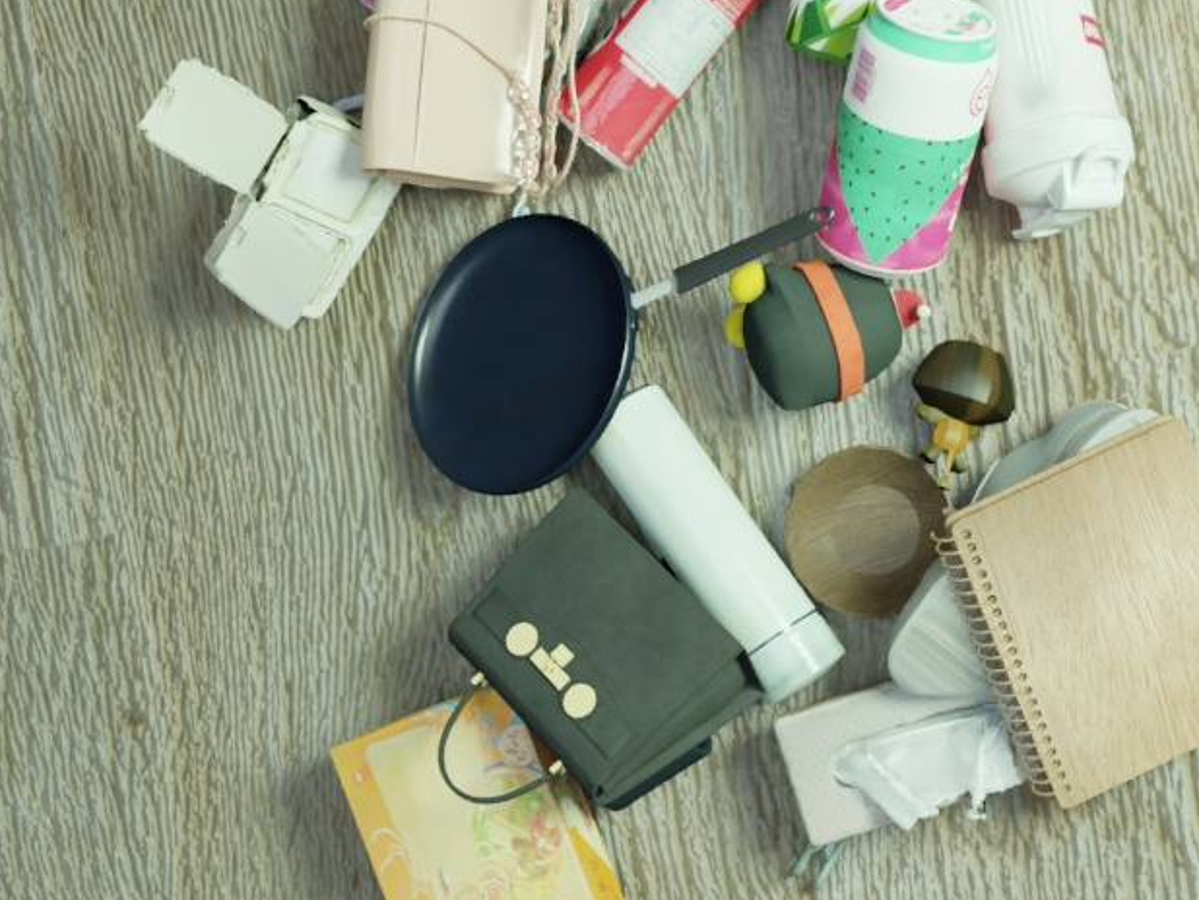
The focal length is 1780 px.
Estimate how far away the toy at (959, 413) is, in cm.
117.1
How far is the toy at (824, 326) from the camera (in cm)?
117.5
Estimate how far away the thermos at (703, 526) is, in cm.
121.1
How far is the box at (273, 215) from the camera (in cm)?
119.5
